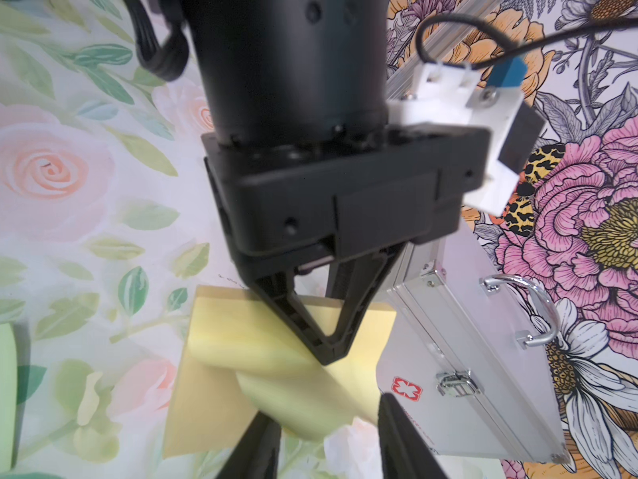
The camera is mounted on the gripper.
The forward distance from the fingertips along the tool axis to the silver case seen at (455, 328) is 0.131 metres.
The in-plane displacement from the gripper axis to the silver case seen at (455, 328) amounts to 0.115 metres right and 0.084 metres down.
